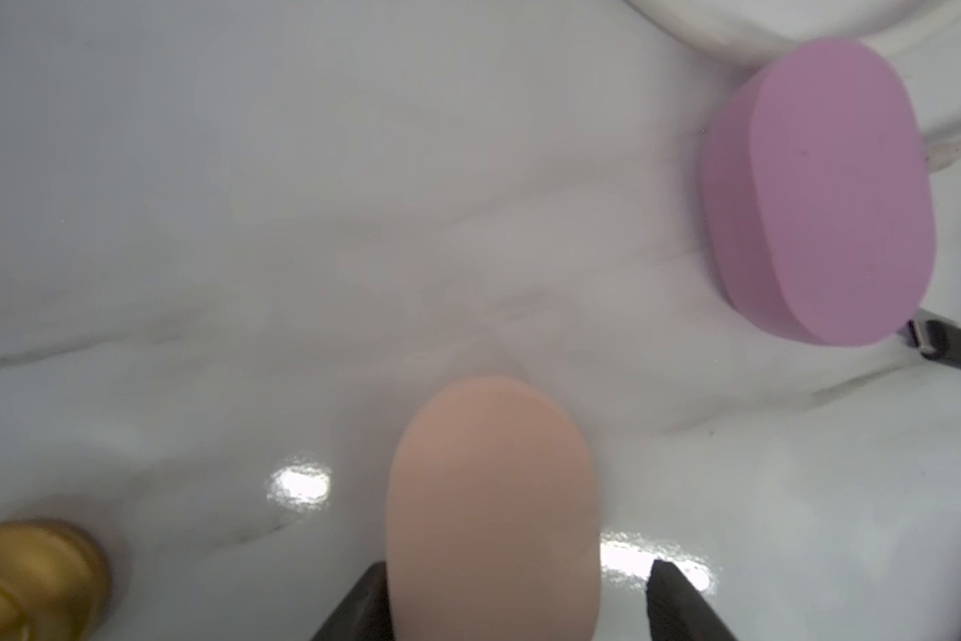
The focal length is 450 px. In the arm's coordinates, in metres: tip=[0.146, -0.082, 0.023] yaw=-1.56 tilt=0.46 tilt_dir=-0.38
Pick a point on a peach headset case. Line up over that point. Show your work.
Peach headset case: pixel (494, 555)
Spot straight below the gripper: (525, 590)
Error right in the picture ≈ -0.008 m
Error up in the picture ≈ 0.013 m
Picture right, in the arm's axes = (cos(yaw), sin(yaw)) = (cos(-1.56), sin(-1.56)) = (0.011, -1.000)
Picture up, in the arm's axes = (-sin(yaw), cos(yaw)) = (1.000, 0.011)
Move = error right × picture right + error up × picture up = -0.008 × (0.011, -1.000) + 0.013 × (1.000, 0.011) = (0.013, 0.008) m
Target = tip + move = (0.146, -0.082) + (0.013, 0.008) = (0.159, -0.074) m
Length of the move = √(0.013² + 0.008²) = 0.015 m
Lined up before the move (within 0.02 m)? 0.015 < 0.02, so yes
